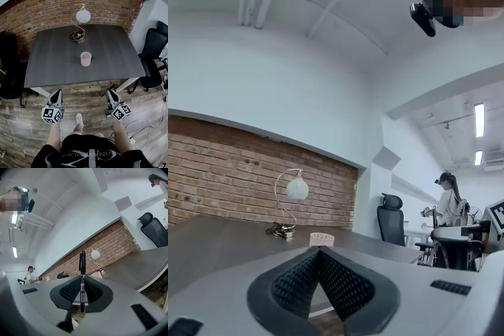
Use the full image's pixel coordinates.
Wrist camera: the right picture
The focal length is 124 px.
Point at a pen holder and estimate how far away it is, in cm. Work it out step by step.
Position in the image: (321, 238)
Opposite edges: (309, 239), (333, 240)
Size in pixels = √((333 − 309)² + (240 − 239)²) = 24 px
Actual size ≈ 8.3 cm
Distance from the camera = focal length × actual size / size in pixels = 124 × 8.3 / 24 = 42.9 cm
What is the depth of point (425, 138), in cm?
277.7
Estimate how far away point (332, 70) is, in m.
1.277
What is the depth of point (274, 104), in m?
0.900
